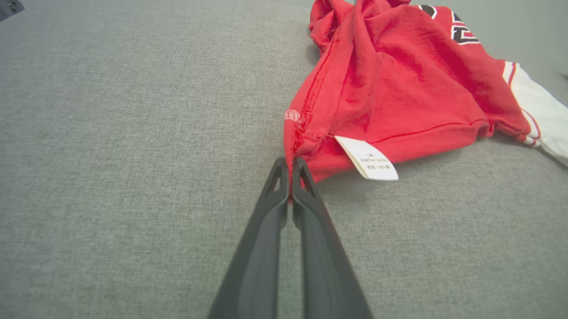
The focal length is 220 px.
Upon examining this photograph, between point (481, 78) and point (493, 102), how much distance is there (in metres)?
0.024

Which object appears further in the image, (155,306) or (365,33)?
(365,33)

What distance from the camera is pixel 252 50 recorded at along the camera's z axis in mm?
218

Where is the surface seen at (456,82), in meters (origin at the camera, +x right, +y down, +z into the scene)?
(0.145, -0.059, 0.176)

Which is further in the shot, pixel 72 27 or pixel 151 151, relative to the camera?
pixel 72 27

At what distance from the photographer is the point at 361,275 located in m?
0.118

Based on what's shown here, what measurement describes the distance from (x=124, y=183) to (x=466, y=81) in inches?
10.82

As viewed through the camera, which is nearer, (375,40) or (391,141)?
(391,141)

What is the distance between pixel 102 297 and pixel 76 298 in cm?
1.2

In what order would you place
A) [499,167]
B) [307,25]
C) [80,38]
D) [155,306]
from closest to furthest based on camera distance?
[155,306]
[499,167]
[80,38]
[307,25]

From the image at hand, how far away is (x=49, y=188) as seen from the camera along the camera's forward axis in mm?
117

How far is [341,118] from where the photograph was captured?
13.0cm

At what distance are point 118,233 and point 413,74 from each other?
229mm

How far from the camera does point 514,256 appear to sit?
13.4 cm

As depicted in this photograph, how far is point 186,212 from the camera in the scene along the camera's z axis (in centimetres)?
12.1

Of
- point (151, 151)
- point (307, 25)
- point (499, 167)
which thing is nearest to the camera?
point (151, 151)

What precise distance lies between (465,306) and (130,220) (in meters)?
0.194

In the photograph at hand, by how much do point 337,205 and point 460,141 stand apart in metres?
0.107

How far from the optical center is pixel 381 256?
0.407 feet

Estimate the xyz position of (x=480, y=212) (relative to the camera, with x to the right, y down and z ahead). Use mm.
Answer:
(138, 42, 146)

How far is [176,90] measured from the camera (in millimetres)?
170

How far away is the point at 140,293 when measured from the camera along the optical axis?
3.94 inches

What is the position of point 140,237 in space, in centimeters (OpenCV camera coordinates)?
(-7.5, 4.4, 11.1)
